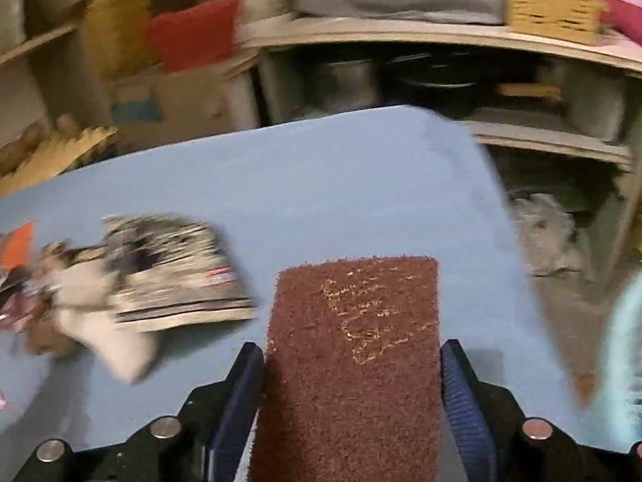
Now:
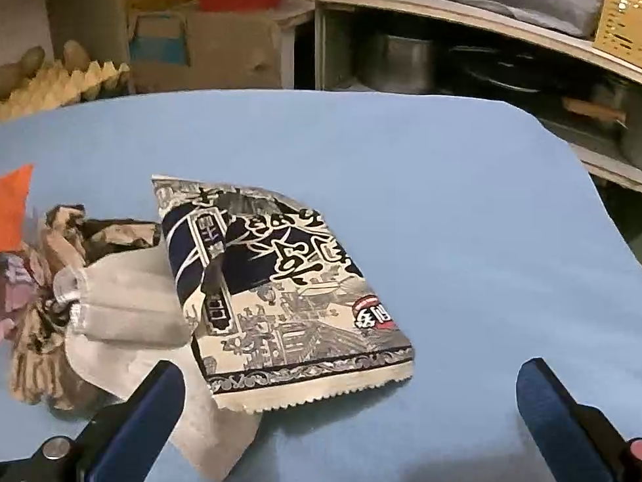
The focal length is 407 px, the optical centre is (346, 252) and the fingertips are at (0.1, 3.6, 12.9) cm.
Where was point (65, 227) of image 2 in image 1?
[54, 253]
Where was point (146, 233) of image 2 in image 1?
[104, 252]
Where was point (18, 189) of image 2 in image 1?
[25, 237]
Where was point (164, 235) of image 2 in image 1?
[110, 252]
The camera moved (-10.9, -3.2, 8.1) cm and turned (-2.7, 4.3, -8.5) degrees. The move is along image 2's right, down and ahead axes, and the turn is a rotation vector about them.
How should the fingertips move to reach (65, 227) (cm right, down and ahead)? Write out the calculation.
Match in image 1: (54, 253)
Lens distortion: too large to triangulate
Estimated depth ≈ 14.5 cm
Right of the camera ≈ -12.1 cm
Down from the camera ≈ -1.1 cm
From the fingertips = (right, down, depth) - fingertips = (-12.1, -1.1, 14.5) - (0.1, 3.6, 12.9) = (-12.2, -4.7, 1.6) cm
If I closed now, would that point be between the fingertips? no
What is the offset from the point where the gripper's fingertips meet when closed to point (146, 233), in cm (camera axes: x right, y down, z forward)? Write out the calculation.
Match in image 1: (104, 252)
Lens distortion: too large to triangulate
Estimated depth ≈ 17.5 cm
Right of the camera ≈ -9.4 cm
Down from the camera ≈ -0.9 cm
From the fingertips = (right, down, depth) - fingertips = (-9.4, -0.9, 17.5) - (0.1, 3.6, 12.9) = (-9.5, -4.5, 4.6) cm
If I closed now, would that point be between the fingertips? no
